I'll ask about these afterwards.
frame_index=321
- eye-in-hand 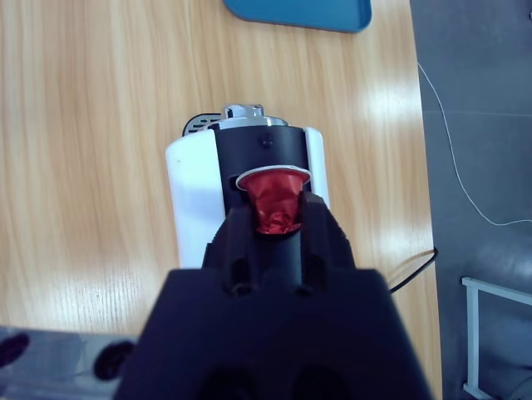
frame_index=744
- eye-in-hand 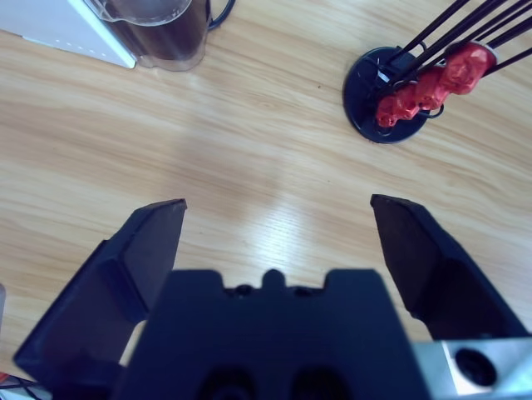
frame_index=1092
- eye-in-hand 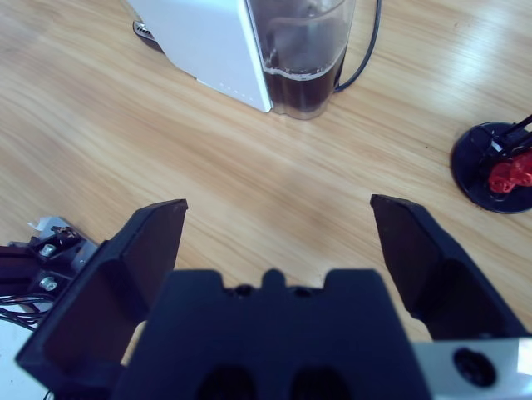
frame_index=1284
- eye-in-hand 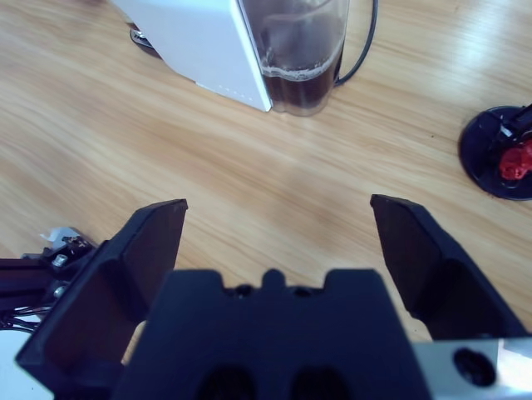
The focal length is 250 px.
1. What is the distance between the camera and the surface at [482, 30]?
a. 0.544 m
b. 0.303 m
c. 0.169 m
b. 0.303 m
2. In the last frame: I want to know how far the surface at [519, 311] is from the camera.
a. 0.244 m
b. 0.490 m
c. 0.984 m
a. 0.244 m
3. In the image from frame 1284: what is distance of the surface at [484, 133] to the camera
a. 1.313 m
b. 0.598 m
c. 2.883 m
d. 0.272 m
d. 0.272 m
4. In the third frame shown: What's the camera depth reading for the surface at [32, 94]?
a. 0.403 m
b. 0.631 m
a. 0.403 m
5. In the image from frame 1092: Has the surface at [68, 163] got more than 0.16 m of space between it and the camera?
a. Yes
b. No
a. Yes
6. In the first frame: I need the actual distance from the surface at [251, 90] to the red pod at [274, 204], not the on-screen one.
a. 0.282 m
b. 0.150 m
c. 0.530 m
a. 0.282 m
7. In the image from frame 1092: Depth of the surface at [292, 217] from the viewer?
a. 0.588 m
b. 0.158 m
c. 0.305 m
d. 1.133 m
c. 0.305 m
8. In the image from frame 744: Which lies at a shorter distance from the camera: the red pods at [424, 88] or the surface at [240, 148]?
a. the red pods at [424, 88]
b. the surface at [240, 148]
a. the red pods at [424, 88]
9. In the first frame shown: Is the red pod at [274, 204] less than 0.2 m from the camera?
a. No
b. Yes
b. Yes
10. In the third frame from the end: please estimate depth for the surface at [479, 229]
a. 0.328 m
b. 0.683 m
a. 0.328 m
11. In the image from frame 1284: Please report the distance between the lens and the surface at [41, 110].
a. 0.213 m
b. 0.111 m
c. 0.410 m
c. 0.410 m
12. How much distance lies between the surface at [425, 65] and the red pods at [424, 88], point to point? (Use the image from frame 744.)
0.016 m
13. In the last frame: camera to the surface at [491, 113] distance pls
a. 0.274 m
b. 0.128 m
a. 0.274 m
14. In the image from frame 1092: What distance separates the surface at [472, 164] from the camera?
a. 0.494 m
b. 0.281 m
b. 0.281 m
